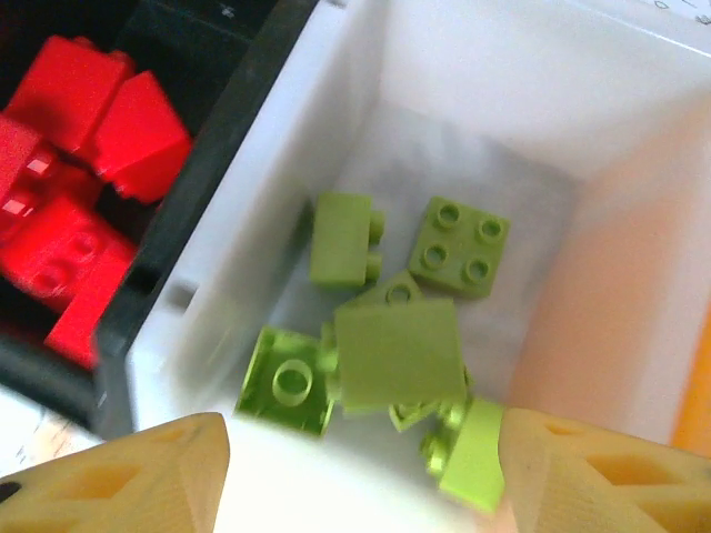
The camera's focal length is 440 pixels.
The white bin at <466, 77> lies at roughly 0.163 m from the camera.
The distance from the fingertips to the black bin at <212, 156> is 0.075 m.
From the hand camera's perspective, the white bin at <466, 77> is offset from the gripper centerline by 0.067 m up.
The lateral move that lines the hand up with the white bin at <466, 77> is 0.040 m to the right.
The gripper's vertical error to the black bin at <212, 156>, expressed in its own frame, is 0.051 m up.
